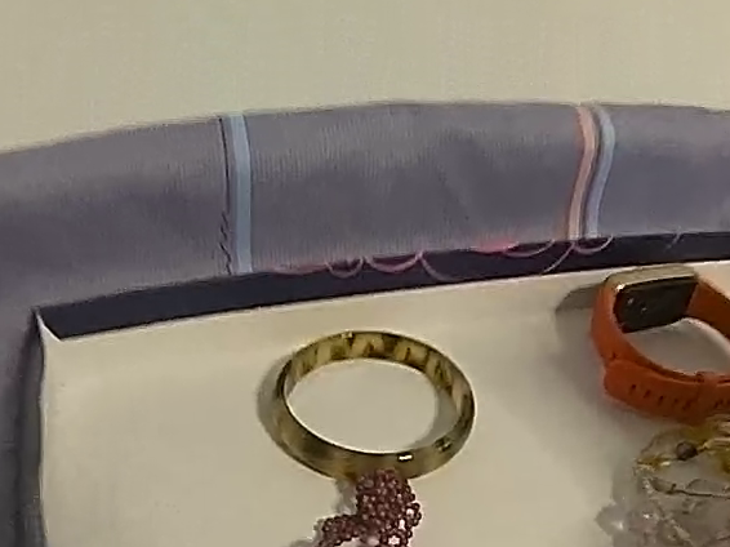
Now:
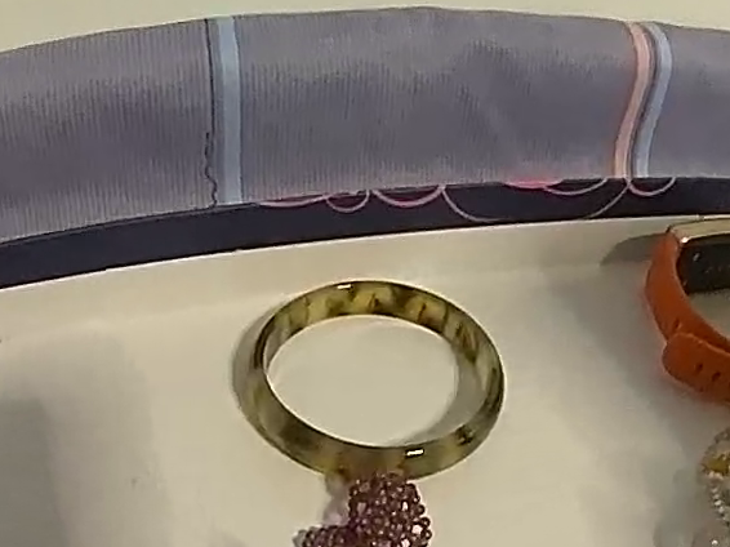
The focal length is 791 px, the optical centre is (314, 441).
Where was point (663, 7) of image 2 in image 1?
[609, 87]
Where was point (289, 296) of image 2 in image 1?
[300, 344]
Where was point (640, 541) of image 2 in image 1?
[588, 520]
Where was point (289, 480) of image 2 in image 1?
[308, 483]
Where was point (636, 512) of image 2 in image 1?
[584, 500]
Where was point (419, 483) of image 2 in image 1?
[411, 481]
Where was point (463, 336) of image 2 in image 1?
[441, 371]
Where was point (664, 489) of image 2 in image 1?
[607, 480]
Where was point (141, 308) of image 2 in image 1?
[181, 356]
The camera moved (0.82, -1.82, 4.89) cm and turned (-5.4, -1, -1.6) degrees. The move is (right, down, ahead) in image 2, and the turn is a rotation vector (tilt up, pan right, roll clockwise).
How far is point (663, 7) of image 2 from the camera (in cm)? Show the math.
Same point in image 1: (609, 87)
Lens distortion: too large to triangulate
Estimated depth: about 27.7 cm
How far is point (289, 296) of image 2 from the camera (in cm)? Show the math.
Same point in image 1: (300, 344)
Lens distortion: small
With the camera's turn undone = (300, 344) rotated by (5.4, 1, 1.6) degrees = (318, 267)
Disparity in x = 318 - 289 = 29 px
Pixels from centre = 318 - 314 = 4 px
Depth = (focal length * move right - pixels from centre * move ahead) / disparity = (791 * 0.82 - 4 * 4.89) / 29 = (648.62 - 19.56) / 29 = 629.06 / 29 = 21.7 cm
